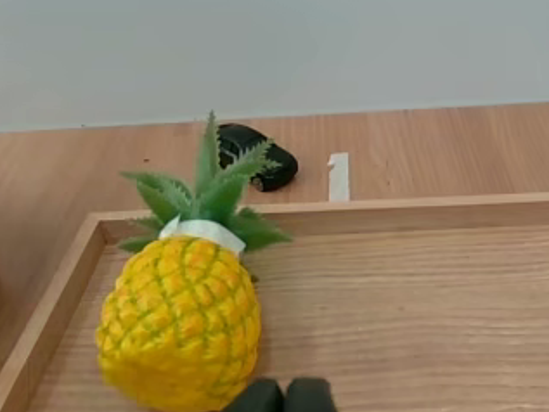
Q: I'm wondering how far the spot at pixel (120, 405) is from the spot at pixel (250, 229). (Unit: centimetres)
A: About 8.9 cm.
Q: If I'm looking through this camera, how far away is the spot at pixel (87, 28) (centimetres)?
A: About 46.9 cm.
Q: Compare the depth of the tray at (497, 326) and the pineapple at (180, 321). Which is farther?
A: The tray.
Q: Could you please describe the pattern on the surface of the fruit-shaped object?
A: Crisscrossing greenish diamond lines
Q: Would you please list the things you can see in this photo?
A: I can see a yellow pineapple with green leaves, a wooden tray, a small black object, a pale strip, a wooden surface, a plain wall and dark gripper tips.
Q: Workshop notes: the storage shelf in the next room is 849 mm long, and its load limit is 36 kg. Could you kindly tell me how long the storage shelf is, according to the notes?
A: According to the notes, the storage shelf is 849 mm long.
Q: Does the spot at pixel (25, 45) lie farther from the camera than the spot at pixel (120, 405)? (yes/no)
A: Yes.
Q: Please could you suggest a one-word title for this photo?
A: Pineapple
